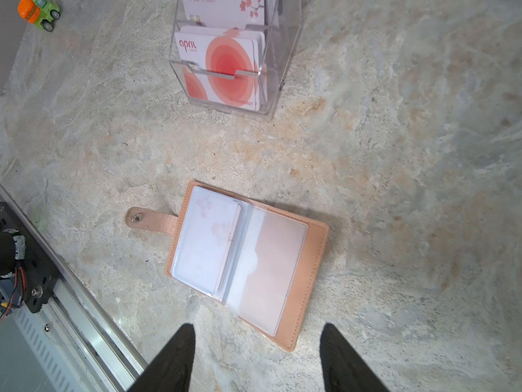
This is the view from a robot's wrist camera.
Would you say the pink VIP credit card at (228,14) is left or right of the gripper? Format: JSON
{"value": "left"}

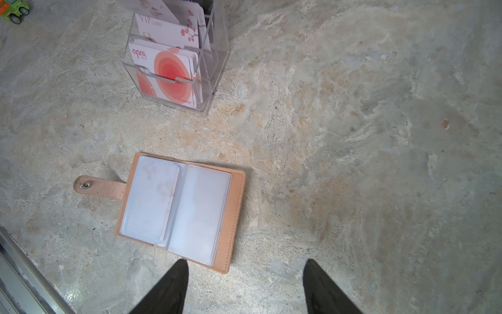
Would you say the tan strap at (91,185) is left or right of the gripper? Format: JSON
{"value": "left"}

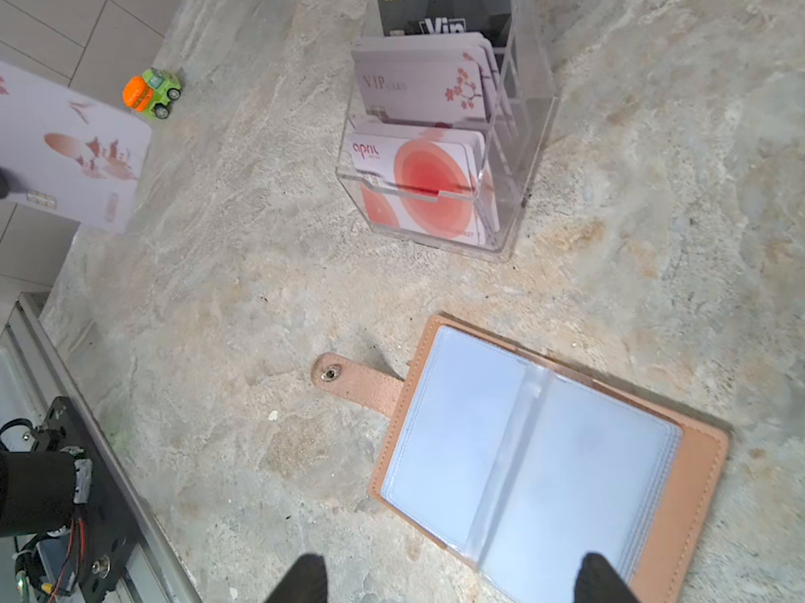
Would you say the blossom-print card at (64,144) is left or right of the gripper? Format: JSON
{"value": "left"}

